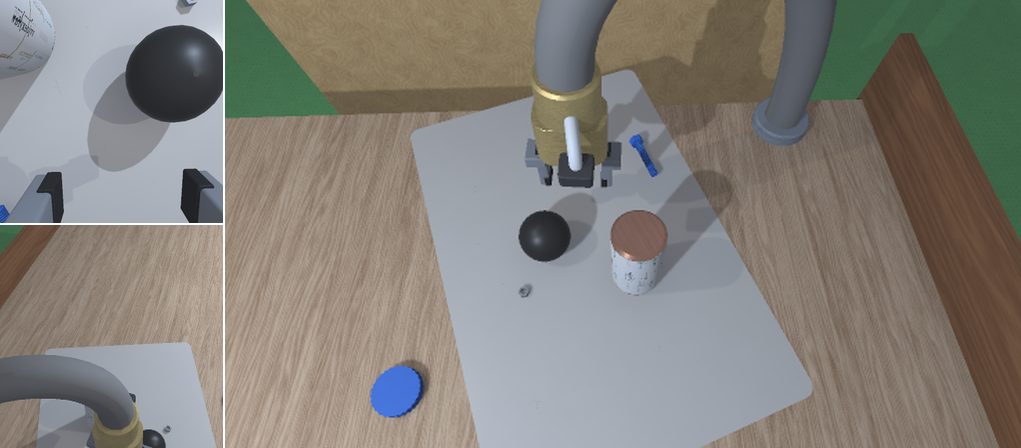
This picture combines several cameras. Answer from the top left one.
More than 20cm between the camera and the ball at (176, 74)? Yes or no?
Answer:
no
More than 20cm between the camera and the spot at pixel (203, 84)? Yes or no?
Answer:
no
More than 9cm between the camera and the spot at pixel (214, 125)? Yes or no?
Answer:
yes
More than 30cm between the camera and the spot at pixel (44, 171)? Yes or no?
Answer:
no
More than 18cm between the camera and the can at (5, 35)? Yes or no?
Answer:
no
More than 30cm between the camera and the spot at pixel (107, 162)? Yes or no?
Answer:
no
